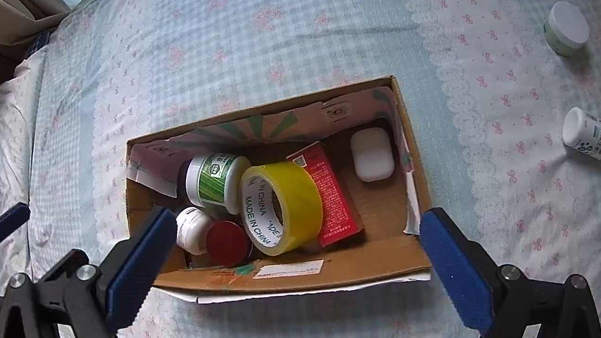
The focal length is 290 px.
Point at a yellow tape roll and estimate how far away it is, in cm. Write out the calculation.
Position in the image: (284, 181)
Edge pixels: (274, 163), (288, 250)
Size in pixels = sqrt((288 - 274)**2 + (250 - 163)**2) = 88 px
Actual size ~ 8.7 cm
Distance = focal length * actual size / size in pixels = 290 * 8.7 / 88 = 28.7 cm
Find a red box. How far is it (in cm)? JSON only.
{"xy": [341, 221], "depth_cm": 27.2}
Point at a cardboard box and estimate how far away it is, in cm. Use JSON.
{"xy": [390, 205], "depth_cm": 29.6}
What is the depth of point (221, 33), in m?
0.428
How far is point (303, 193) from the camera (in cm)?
26.5
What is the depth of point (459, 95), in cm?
30.6
